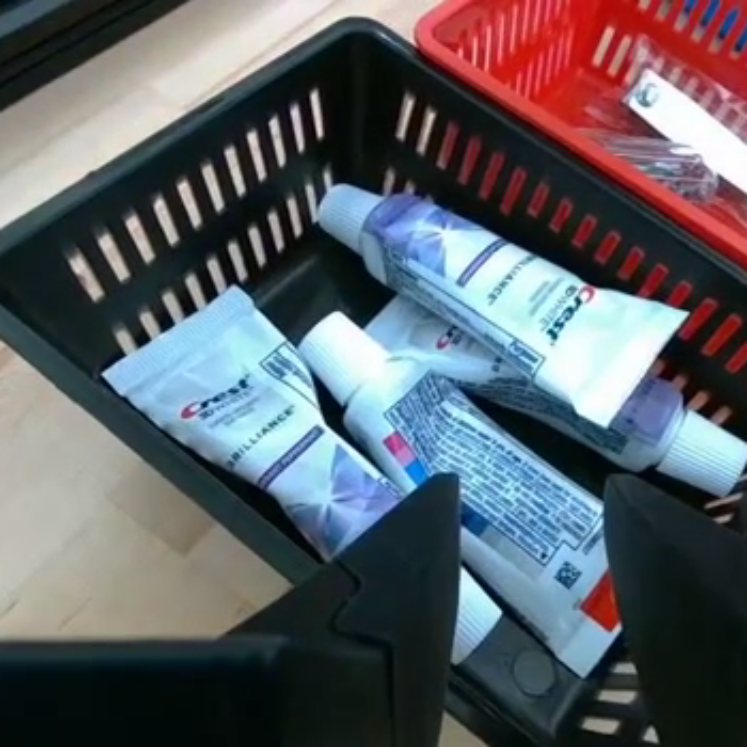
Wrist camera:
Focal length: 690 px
<question>how much sideways and how much vertical for the gripper to target the black basket located at (39, 267)
In cm, please. Roughly is fine.</question>
<answer>Jog 9 centimeters to the left and 3 centimeters up.</answer>
<question>Give the along-axis distance from the fingertip plane to the black basket located at (39, 267). In cm, please. Roughly is fine.</question>
<answer>3 centimeters or so.</answer>
